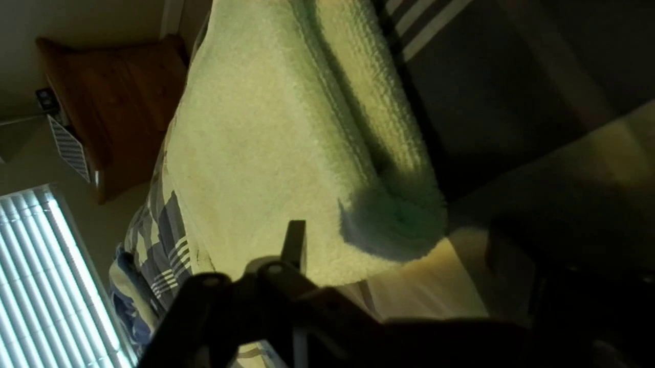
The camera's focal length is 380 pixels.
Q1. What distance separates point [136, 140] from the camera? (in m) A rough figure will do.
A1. roughly 1.90 m

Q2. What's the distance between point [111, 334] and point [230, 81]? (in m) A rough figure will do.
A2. roughly 2.25 m

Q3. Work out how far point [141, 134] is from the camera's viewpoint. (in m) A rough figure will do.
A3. roughly 1.92 m

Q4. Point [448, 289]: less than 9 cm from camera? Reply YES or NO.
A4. NO

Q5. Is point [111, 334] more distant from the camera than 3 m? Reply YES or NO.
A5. NO

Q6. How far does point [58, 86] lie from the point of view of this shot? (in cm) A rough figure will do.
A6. roughly 181 cm

